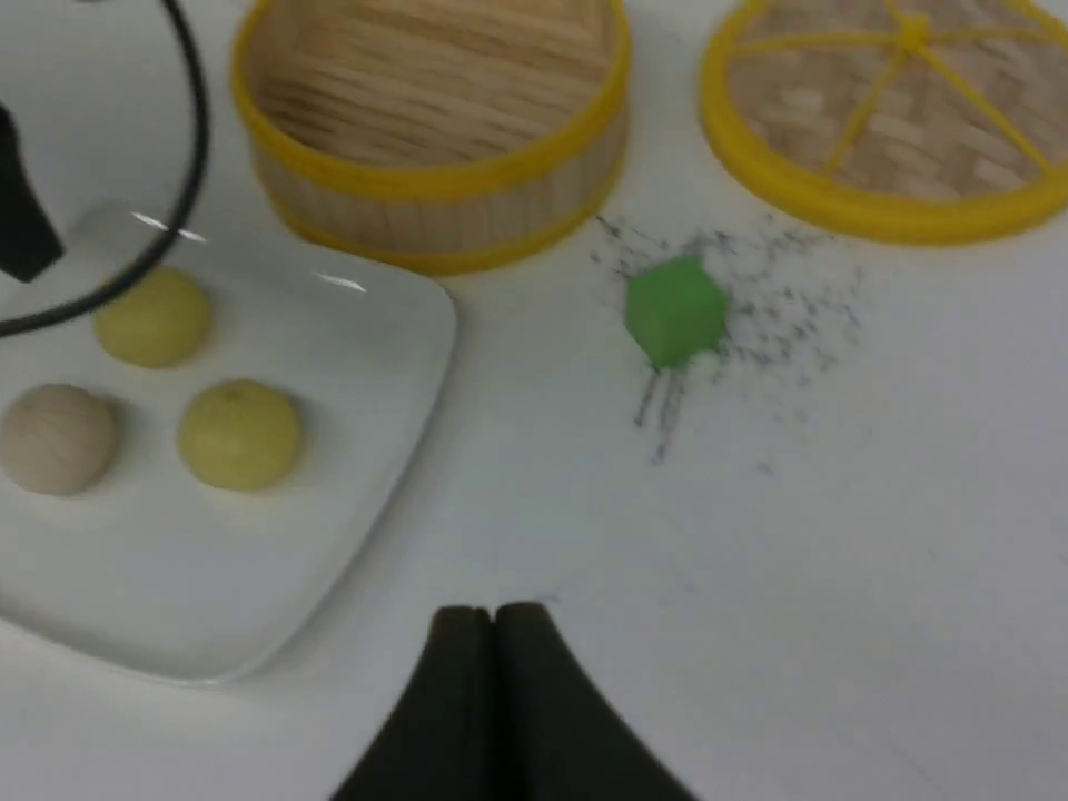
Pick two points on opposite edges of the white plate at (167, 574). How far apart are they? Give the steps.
True size ≈ 23.6 cm
Edges: (40, 635), (265, 236)
Size in pixels = √((265 - 40)² + (635 - 236)²) = 458 px
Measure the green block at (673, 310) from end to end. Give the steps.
True size ≈ 4.7 cm
Edges: (632, 335), (718, 284)
Size in pixels = √((718 - 632)² + (335 - 284)²) = 100 px
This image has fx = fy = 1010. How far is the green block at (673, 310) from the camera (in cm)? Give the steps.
Depth = focal length × true size / size in pixels = 1010 × 4.7 / 100 = 47.5 cm
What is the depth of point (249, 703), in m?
0.406
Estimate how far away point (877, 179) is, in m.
0.521
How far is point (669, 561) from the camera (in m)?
0.427
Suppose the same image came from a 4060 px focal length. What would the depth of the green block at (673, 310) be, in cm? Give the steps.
Depth = focal length × true size / size in pixels = 4060 × 4.7 / 100 = 190.8 cm
